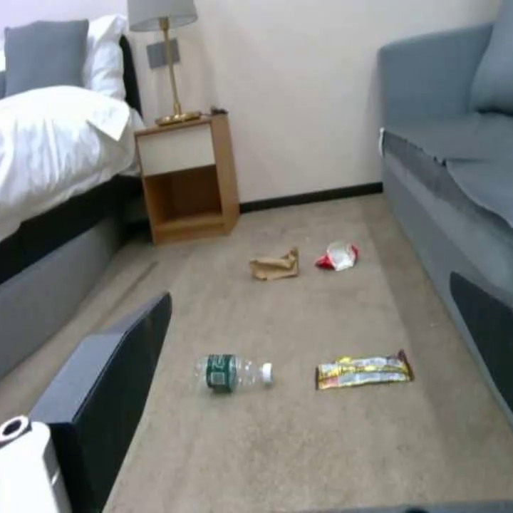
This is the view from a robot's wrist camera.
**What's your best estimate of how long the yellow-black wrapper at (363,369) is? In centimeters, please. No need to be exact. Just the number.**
21

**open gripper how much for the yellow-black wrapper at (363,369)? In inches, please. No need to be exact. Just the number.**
2

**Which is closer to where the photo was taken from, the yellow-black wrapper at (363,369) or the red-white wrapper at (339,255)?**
yellow-black wrapper

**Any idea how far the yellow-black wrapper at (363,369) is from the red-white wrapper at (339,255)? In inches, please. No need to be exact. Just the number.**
20

